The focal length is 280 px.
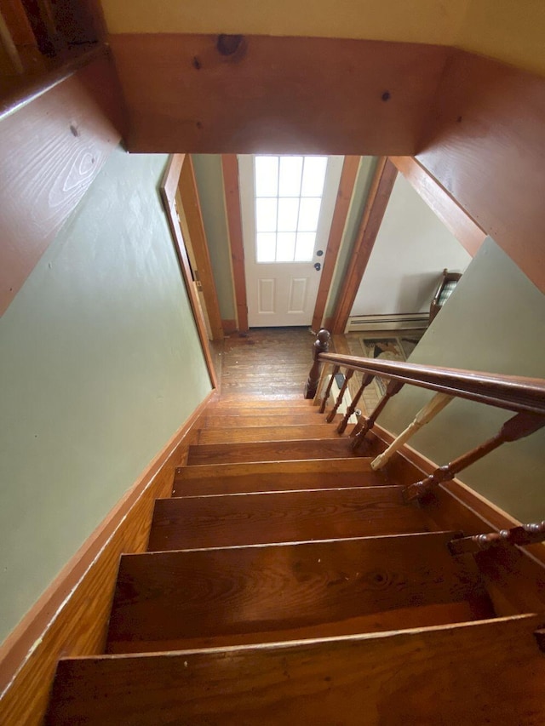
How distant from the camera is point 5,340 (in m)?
0.45

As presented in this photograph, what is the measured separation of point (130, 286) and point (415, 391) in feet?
4.36

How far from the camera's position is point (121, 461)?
2.80 ft

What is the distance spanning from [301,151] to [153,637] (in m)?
1.32

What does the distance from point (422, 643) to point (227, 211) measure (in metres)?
2.93

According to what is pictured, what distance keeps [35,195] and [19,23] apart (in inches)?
14.8

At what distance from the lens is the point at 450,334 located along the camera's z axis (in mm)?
1175

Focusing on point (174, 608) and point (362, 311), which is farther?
point (362, 311)

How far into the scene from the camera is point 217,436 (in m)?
1.83

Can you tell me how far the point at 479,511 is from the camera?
2.84ft

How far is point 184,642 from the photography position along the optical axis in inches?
26.4

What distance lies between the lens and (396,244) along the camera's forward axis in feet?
9.34

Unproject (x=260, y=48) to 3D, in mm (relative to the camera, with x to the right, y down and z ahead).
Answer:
(-28, -721, 643)

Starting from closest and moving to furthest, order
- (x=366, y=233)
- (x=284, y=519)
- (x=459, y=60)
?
(x=459, y=60) → (x=284, y=519) → (x=366, y=233)

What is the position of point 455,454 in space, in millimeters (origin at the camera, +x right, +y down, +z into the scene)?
(692, 345, 1062)

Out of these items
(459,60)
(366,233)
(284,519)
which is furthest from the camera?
(366,233)

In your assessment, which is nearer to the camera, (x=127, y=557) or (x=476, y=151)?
(x=476, y=151)

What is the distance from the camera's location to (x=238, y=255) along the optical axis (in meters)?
2.91

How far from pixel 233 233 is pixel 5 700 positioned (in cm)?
293

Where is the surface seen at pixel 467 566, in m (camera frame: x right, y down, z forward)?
(0.55, 0.57, 0.79)

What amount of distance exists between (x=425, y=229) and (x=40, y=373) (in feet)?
10.6

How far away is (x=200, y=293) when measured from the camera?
3146mm
